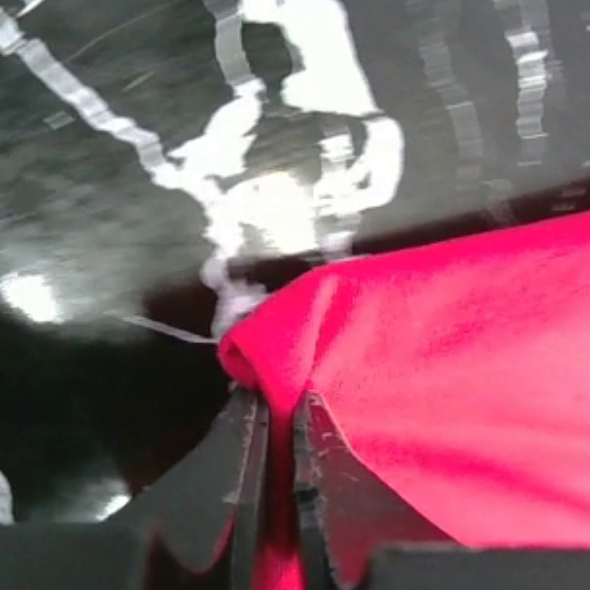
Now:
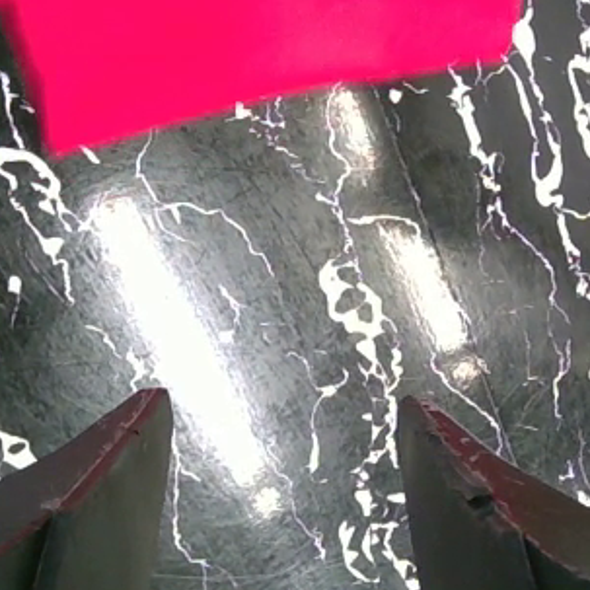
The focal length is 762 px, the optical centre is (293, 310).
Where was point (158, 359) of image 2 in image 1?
out of view
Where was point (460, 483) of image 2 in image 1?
on the gripper
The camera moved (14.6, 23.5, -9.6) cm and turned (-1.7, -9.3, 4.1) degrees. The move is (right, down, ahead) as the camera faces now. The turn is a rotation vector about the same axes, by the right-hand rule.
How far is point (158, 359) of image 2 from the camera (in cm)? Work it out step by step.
Same point in image 1: out of view, so can't triangulate
Estimated depth: about 32.3 cm
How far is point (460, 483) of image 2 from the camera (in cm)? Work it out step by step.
Same point in image 1: it moves with the camera, so can't triangulate
Estimated depth: about 9.8 cm
